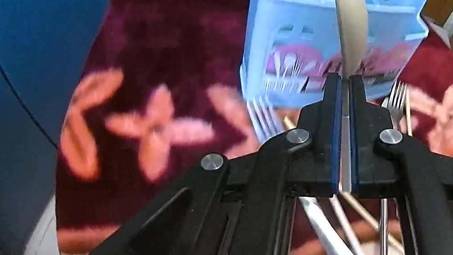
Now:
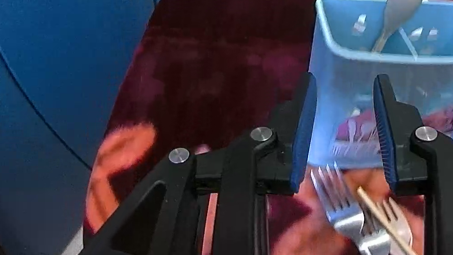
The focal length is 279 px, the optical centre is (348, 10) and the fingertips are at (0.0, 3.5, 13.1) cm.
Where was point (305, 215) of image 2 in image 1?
[242, 140]
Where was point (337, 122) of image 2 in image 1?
[266, 55]
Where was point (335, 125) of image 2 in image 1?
[264, 59]
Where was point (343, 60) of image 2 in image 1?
[269, 0]
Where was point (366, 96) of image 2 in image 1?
[284, 32]
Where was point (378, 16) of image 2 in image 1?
out of view
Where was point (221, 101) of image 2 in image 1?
[179, 50]
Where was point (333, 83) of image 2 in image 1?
[262, 22]
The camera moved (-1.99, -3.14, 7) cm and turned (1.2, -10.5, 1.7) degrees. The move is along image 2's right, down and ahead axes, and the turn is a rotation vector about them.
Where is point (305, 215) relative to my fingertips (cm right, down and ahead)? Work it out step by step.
Same point in image 1: (242, 140)
Lens distortion: too large to triangulate
Depth ≈ 17.4 cm
Right of the camera ≈ -3.4 cm
Down from the camera ≈ 16.2 cm
Offset = (right, down, depth) - fingertips = (-3.4, 16.2, 17.4) - (0.0, 3.5, 13.1) = (-3.4, 12.7, 4.3) cm
Is that point where the fingertips would close? no
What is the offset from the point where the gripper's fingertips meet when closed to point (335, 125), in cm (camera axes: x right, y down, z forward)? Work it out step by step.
Same point in image 1: (264, 59)
Lens distortion: too large to triangulate
Depth ≈ 18.1 cm
Right of the camera ≈ -0.9 cm
Down from the camera ≈ 8.0 cm
Offset = (right, down, depth) - fingertips = (-0.9, 8.0, 18.1) - (0.0, 3.5, 13.1) = (-0.9, 4.5, 5.0) cm
Is that point where the fingertips would close? no
